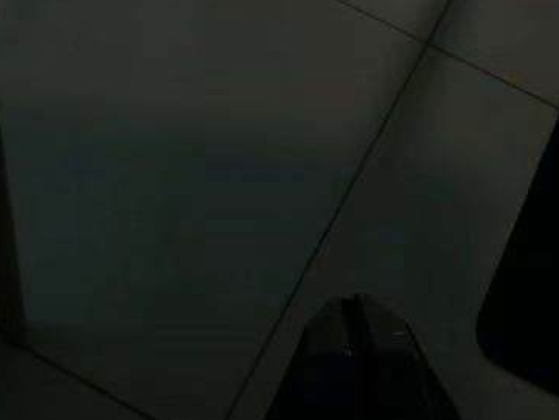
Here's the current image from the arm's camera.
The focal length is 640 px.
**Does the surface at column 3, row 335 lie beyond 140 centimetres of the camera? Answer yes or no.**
No.

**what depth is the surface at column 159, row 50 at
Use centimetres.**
87.5

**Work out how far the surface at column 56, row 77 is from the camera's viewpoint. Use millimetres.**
853

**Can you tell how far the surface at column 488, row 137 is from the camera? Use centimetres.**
85.5

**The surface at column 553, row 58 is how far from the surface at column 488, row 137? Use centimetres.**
17.3

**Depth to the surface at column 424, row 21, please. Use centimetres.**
91.9

